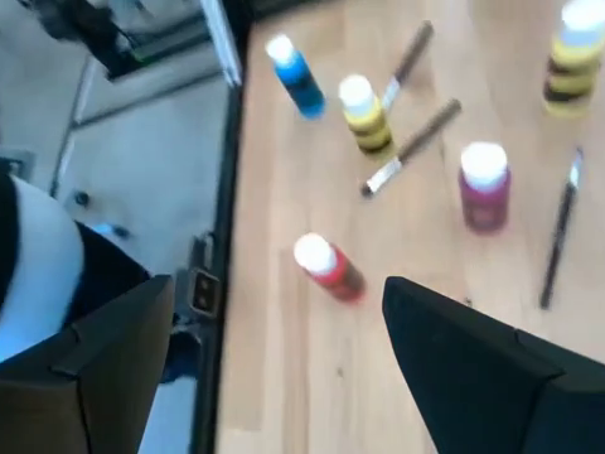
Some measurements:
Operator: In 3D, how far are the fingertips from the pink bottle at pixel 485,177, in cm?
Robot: 23.2 centimetres
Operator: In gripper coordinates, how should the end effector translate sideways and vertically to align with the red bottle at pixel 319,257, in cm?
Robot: 4.6 centimetres right and 7.8 centimetres down
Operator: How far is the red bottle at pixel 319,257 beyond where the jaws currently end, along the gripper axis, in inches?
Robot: 7.4 inches
